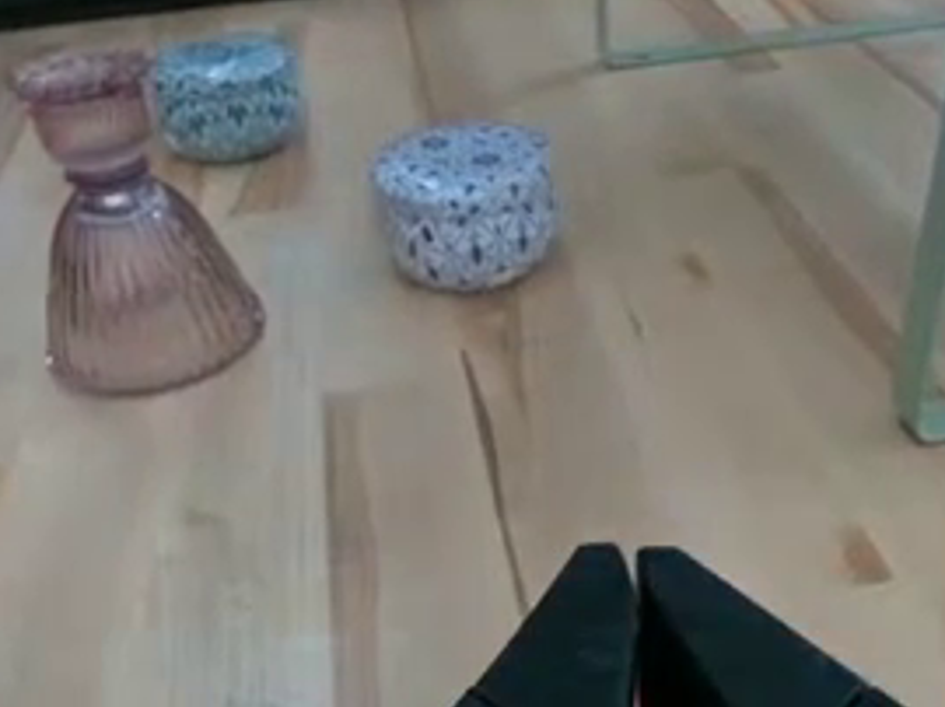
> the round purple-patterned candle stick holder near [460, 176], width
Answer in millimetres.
Approximately 57 mm.
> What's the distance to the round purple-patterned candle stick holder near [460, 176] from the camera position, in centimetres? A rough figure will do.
37 cm or so.
